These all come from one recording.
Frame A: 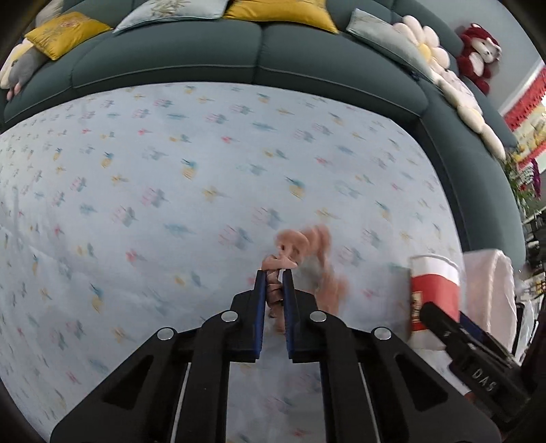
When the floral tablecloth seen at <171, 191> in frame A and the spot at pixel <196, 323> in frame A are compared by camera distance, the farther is the floral tablecloth seen at <171, 191> in frame A.
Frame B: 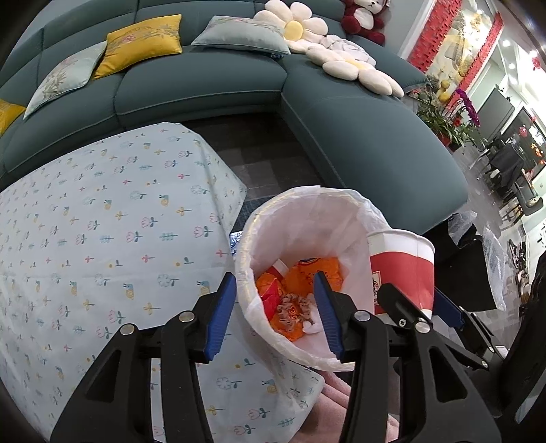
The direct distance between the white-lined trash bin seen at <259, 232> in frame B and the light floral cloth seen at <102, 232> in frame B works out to 22.5 cm.
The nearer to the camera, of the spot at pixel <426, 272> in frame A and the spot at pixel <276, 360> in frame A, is the spot at pixel <276, 360> in frame A.
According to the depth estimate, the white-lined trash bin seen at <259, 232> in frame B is 25.3 cm from the camera.
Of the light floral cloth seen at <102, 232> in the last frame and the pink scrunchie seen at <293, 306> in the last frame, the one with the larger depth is the pink scrunchie.
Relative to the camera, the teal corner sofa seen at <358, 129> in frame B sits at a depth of 55.1 cm.
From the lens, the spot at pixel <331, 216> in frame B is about 34.3 cm away.
